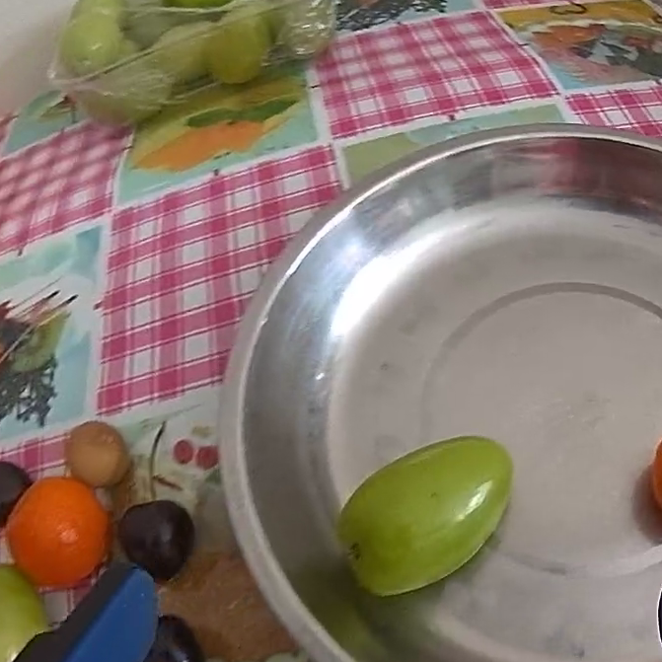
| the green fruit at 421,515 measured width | 0.036 m |
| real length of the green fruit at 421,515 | 0.053 m |
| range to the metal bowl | 0.232 m |
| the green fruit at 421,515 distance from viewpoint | 0.163 m |
